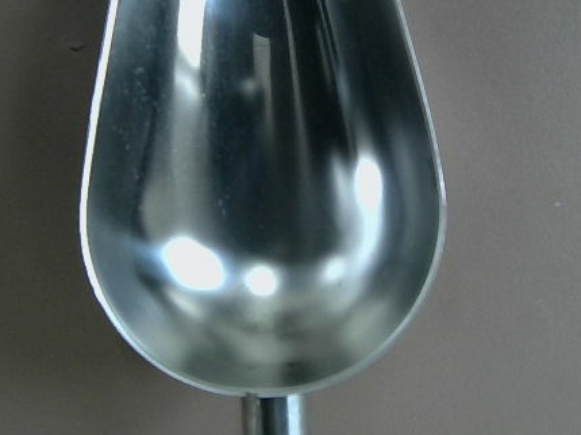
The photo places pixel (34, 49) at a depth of 0.20m.
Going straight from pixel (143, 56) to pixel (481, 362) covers 0.15m.
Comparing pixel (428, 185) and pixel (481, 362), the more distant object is pixel (481, 362).
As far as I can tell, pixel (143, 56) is 0.19m from the camera.
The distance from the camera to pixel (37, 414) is 0.22m.
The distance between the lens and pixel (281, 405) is 0.22m.
